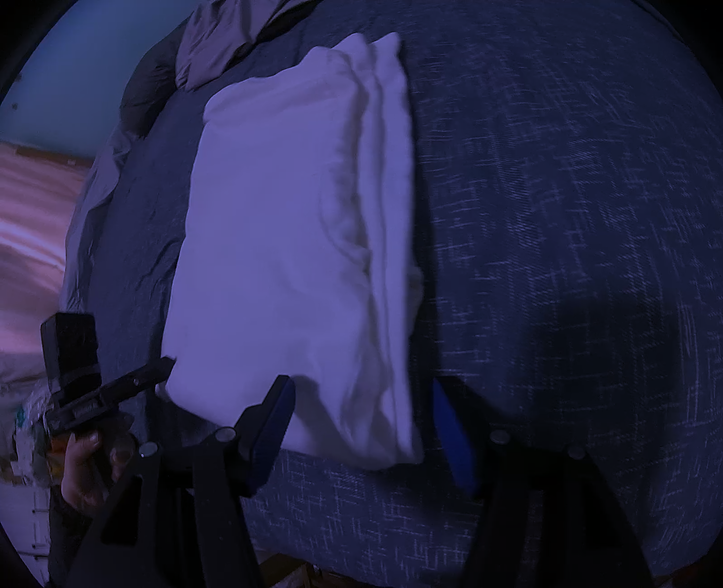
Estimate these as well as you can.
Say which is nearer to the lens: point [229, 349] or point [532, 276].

point [532, 276]

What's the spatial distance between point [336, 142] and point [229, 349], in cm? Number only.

13.1

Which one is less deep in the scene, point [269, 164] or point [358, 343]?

point [358, 343]

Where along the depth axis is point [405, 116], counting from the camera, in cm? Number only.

12.6

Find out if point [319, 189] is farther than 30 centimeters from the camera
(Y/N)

N

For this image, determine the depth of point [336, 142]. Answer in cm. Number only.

13.1

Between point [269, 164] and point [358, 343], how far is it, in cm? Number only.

13.8

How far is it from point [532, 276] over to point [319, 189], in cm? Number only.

10.9

